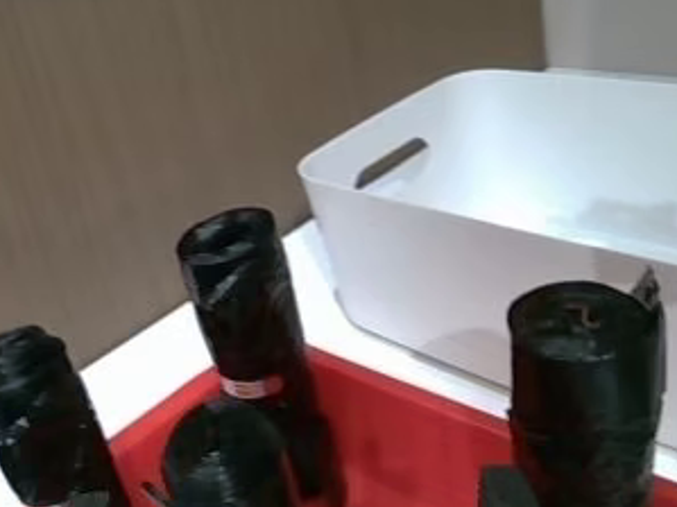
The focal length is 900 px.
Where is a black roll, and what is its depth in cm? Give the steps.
Location: (585, 410)
Edges: (510, 422), (657, 419)
Apparent size = √((657 - 510)² + (422 - 419)²) = 147 px
Actual size ≈ 4.5 cm
Depth = focal length × actual size / apparent size = 900 × 4.5 / 147 = 27.6 cm
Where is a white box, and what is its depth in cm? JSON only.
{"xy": [494, 184], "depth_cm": 66.8}
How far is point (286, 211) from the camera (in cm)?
73.1
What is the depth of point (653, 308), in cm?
28.3
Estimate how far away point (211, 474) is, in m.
0.254
